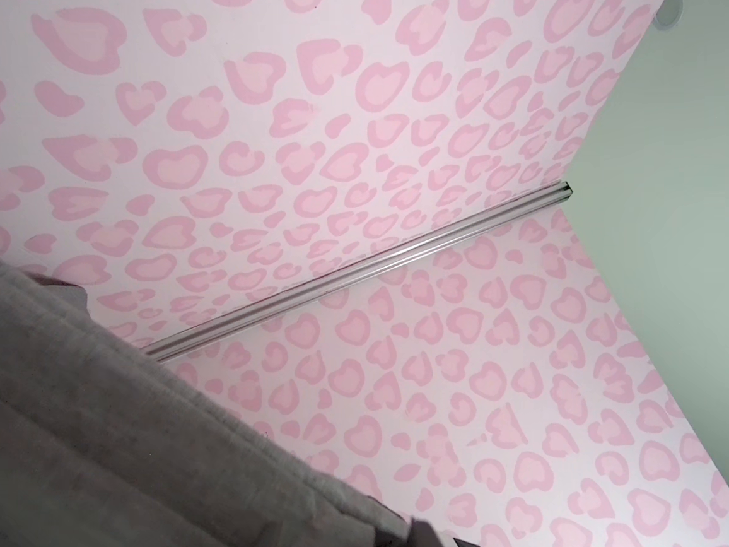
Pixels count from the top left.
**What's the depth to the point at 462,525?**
Approx. 74.5 centimetres

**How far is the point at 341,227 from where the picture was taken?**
Approx. 76.4 centimetres

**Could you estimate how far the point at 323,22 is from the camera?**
Approx. 43.8 centimetres

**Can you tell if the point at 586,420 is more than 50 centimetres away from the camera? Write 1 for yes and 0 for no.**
1

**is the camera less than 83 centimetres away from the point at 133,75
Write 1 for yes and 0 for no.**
1

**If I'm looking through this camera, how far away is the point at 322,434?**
Approx. 79.6 centimetres

